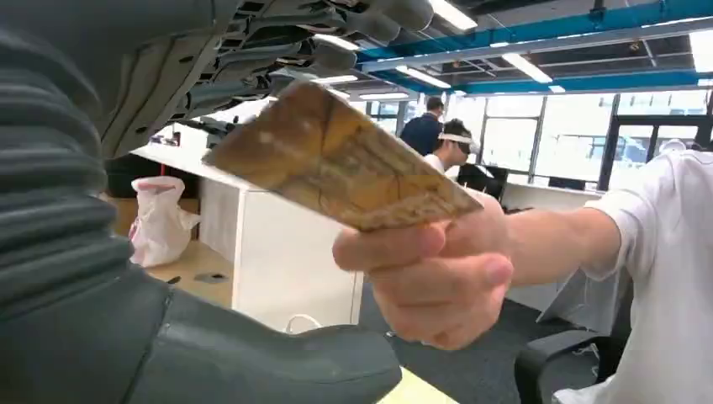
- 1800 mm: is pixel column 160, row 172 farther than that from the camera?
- Nope
